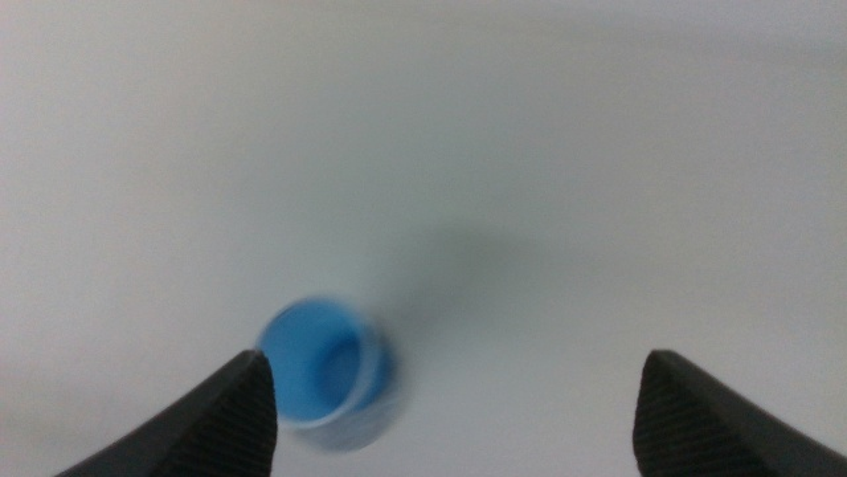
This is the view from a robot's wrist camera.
[request] The cup seen at <322, 371> — how far ahead of the fingertips along the approach axis? (in metres) Number only.
[reply] 0.231
[request] Does the cup seen at <322, 371> appear on the left or right relative to the tool tip?
[reply] left
